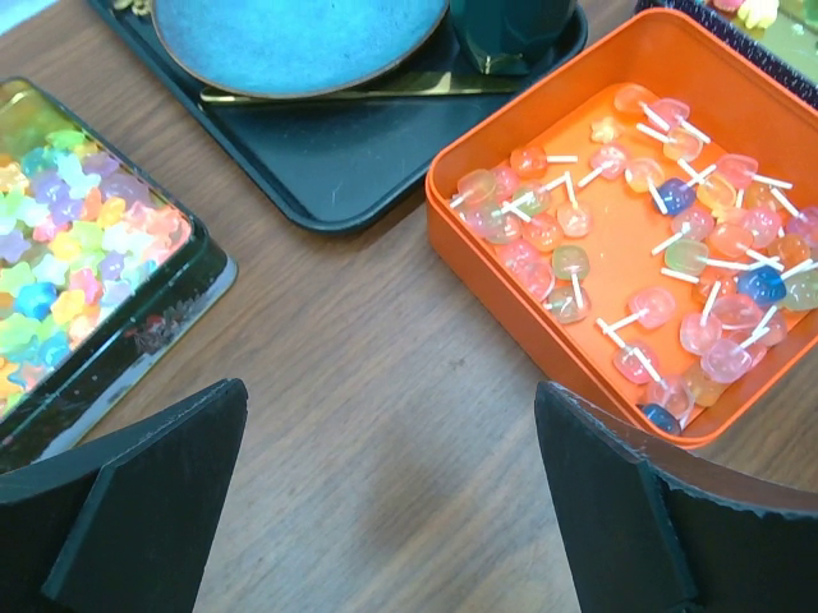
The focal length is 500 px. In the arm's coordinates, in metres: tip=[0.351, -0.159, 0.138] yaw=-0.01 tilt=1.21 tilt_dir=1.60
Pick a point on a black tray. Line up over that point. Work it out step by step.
Black tray: pixel (334, 162)
Where the gripper would land: (419, 439)
Offset right in the image ≈ -0.055 m
Offset up in the image ≈ 0.173 m
Image right, in the arm's axes = (cos(yaw), sin(yaw)) = (cos(-0.01), sin(-0.01)) = (1.000, -0.010)
Image up, in the arm's axes = (-sin(yaw), cos(yaw)) = (0.010, 1.000)
Move = offset right × image right + offset up × image up = -0.055 × (1.000, -0.010) + 0.173 × (0.010, 1.000) = (-0.053, 0.174) m
Target = tip + move = (0.351, -0.159) + (-0.053, 0.174) = (0.298, 0.015) m
Distance to move = √((-0.053)² + 0.174²) = 0.182 m
Lined up already (within 0.02 m)? 0.182 ≥ 0.02, so no
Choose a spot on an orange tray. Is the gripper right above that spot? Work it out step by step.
Orange tray: pixel (662, 51)
Where the gripper would land: (419, 439)
Offset right in the image ≈ 0.149 m
Offset up in the image ≈ 0.220 m
Image right, in the arm's axes = (cos(yaw), sin(yaw)) = (cos(-0.01), sin(-0.01)) = (1.000, -0.010)
Image up, in the arm's axes = (-sin(yaw), cos(yaw)) = (0.010, 1.000)
Move = offset right × image right + offset up × image up = 0.149 × (1.000, -0.010) + 0.220 × (0.010, 1.000) = (0.151, 0.219) m
Target = tip + move = (0.351, -0.159) + (0.151, 0.219) = (0.502, 0.060) m
Distance to move = √(0.151² + 0.219²) = 0.266 m
Lined up (within 0.02 m)? 0.266 ≥ 0.02, so no
